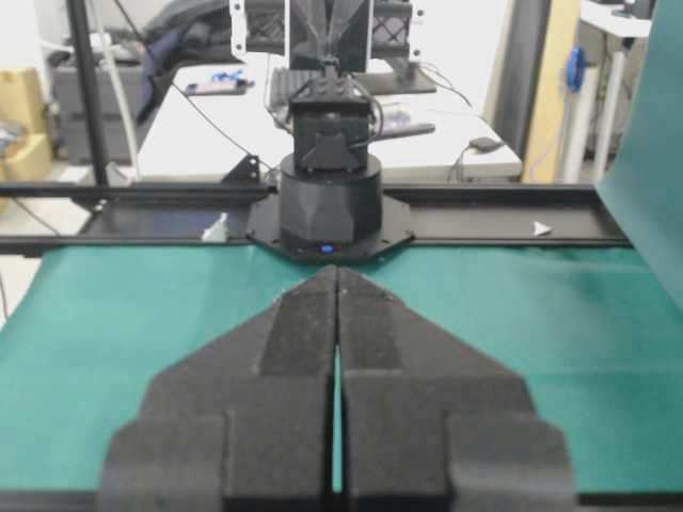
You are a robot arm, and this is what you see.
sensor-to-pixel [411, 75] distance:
155.1 centimetres
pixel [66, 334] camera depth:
65.5 centimetres
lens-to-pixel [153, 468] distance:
7.9 centimetres
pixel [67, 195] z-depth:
92.5 centimetres
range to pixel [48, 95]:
325.9 centimetres
